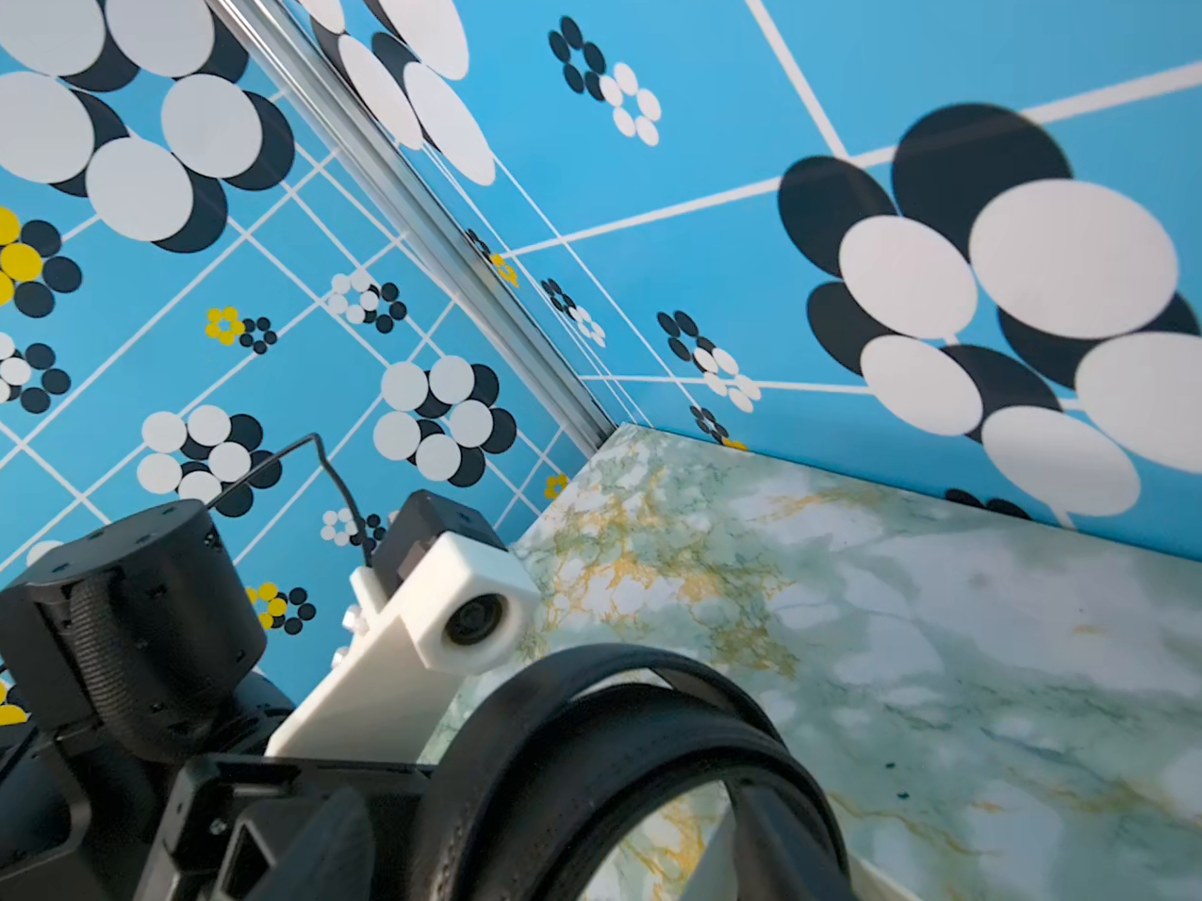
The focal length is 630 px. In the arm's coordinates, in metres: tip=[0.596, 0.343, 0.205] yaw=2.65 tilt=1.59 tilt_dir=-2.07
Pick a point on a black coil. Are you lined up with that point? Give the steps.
Black coil: at (475, 844)
Going straight down, the gripper lands: below the picture
Error right in the picture ≈ -0.027 m
Error up in the picture ≈ 0.018 m
Picture right, in the arm's axes = (cos(yaw), sin(yaw)) = (cos(2.65), sin(2.65)) = (-0.882, 0.472)
Picture up, in the arm's axes = (-sin(yaw), cos(yaw)) = (-0.472, -0.882)
Move = error right · picture right + error up · picture up = -0.027 · (-0.882, 0.472) + 0.018 · (-0.472, -0.882) = (0.015, -0.029) m
New position = tip + move = (0.596, 0.343) + (0.015, -0.029) = (0.611, 0.314) m
Distance to move = √(0.015² + (-0.029)²) = 0.033 m
Lined up (within 0.02 m)? 0.033 ≥ 0.02, so no
